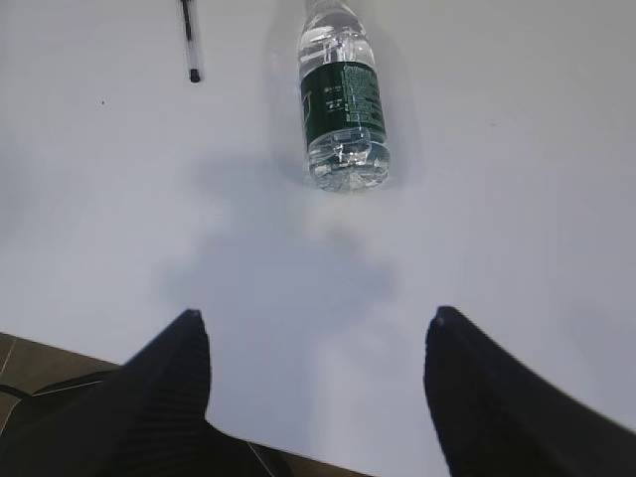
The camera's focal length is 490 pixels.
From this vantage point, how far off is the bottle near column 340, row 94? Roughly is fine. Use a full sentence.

The z-distance from the camera to the bottle near column 340, row 94 is 342 mm.

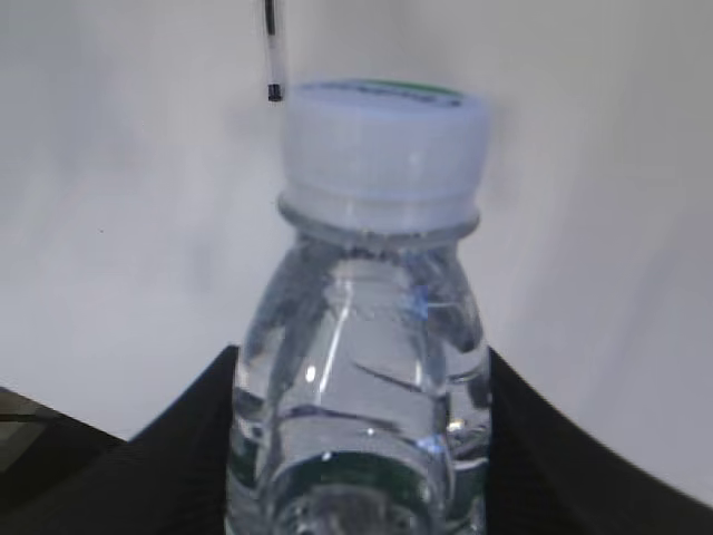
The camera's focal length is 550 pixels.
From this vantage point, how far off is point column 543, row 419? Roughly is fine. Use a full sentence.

The z-distance from the camera to point column 543, row 419 is 86 mm.

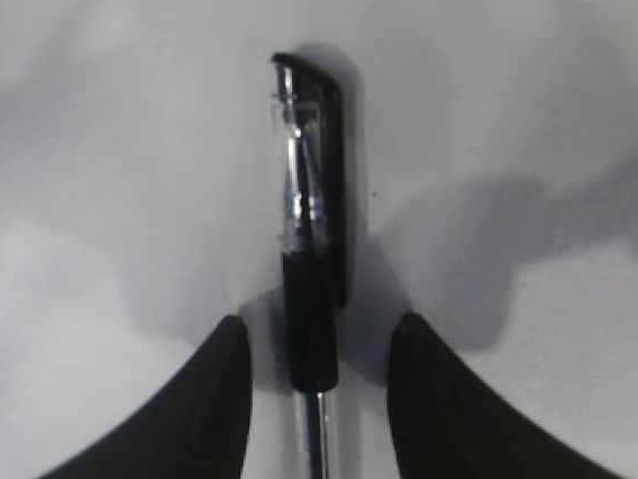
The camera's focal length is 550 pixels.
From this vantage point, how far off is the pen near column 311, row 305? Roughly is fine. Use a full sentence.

The z-distance from the camera to the pen near column 311, row 305 is 112 mm.

